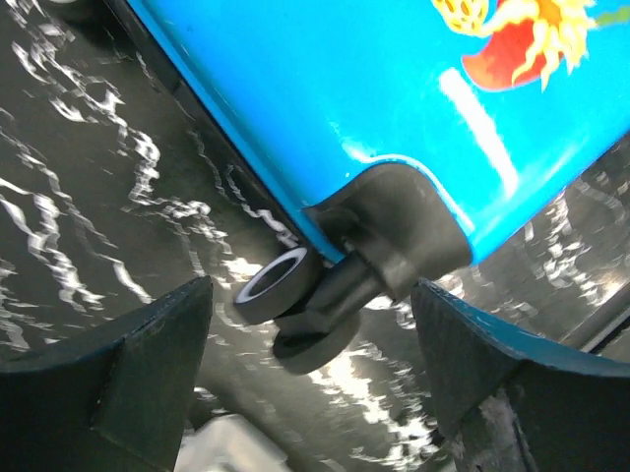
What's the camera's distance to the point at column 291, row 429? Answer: approx. 40.4 cm
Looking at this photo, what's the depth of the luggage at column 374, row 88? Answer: approx. 15.8 cm
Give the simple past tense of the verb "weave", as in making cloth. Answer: Wove
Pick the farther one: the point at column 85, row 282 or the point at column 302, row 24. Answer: the point at column 85, row 282
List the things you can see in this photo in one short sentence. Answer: A shiny blue suitcase with black wheels and a colourful printed design lies on a black marbled surface, with dark gripper jaws in front.
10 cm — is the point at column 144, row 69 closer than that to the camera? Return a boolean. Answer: false
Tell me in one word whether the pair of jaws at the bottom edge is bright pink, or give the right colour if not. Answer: Black
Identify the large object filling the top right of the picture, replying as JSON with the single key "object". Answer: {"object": "suitcase"}
